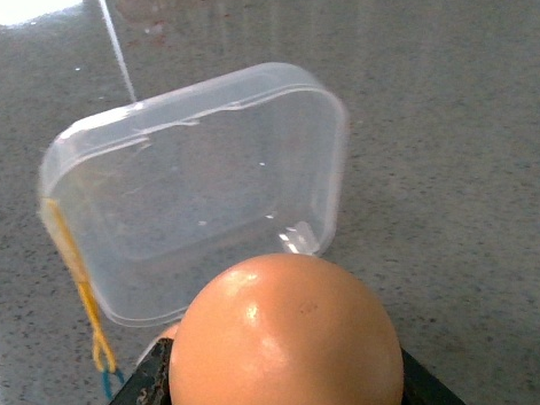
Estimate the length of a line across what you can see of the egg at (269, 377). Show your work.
Physical size: about 3.9 cm
Opposite edges: (170, 377), (402, 377)
Apparent size = 402 - 170 = 232 px
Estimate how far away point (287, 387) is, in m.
0.068
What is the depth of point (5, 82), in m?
0.462
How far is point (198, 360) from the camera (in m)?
0.075
